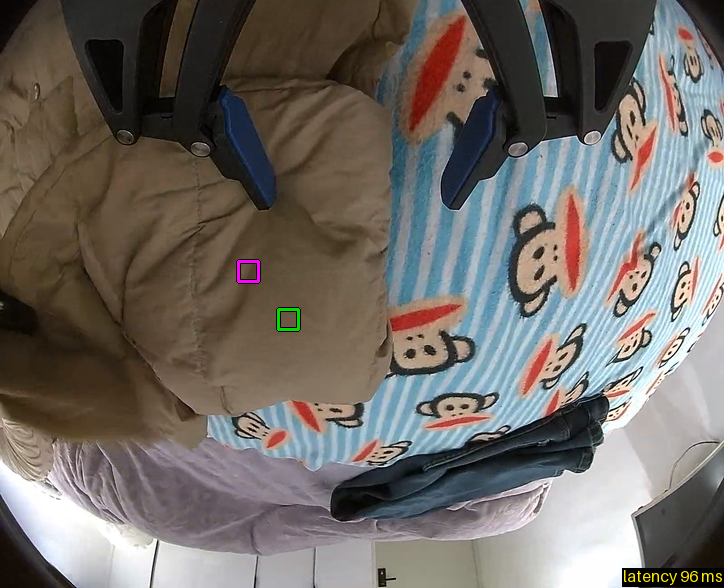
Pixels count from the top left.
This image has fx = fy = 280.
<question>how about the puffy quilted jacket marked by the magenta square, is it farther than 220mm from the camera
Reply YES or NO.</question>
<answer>NO.</answer>
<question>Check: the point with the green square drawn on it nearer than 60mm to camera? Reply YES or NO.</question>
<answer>NO.</answer>
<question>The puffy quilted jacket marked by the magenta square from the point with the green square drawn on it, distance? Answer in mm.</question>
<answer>29mm.</answer>
